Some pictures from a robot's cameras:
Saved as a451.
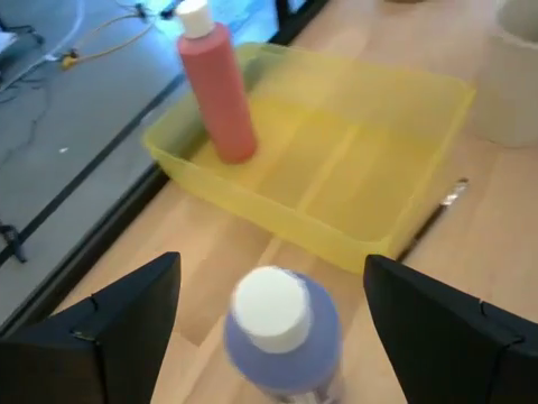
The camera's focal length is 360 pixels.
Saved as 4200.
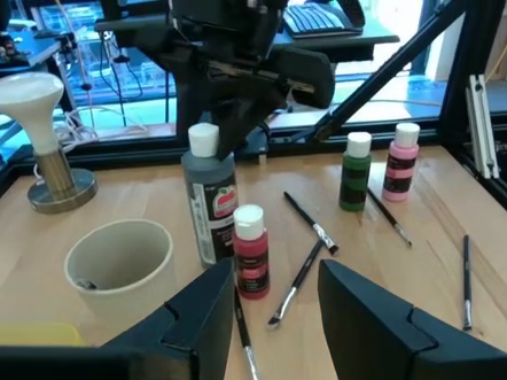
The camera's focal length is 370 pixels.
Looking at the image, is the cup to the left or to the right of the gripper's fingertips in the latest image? Left.
